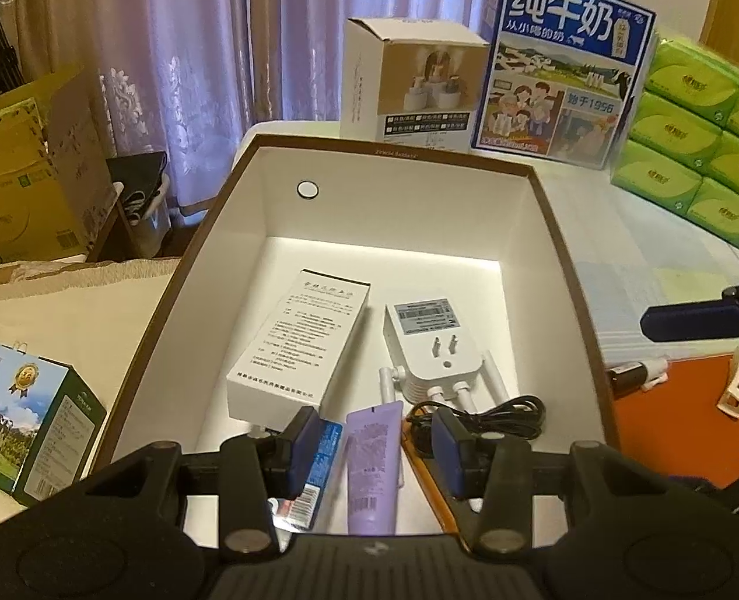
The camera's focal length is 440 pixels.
> How far back from the lens is the spot at pixel 645,176? Answer in a sentence.
The camera depth at the spot at pixel 645,176 is 535 millimetres.
> the spot at pixel 571,94 further from lens than the spot at pixel 368,183
yes
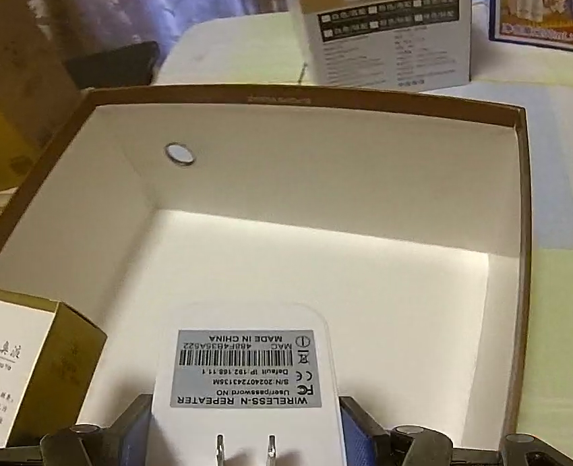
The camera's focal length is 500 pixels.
> How far back from the lens is the spot at pixel 189,118? Answer in a sentence.
The camera depth at the spot at pixel 189,118 is 284 millimetres.
> the spot at pixel 372,129 further from lens than the spot at pixel 421,40
no
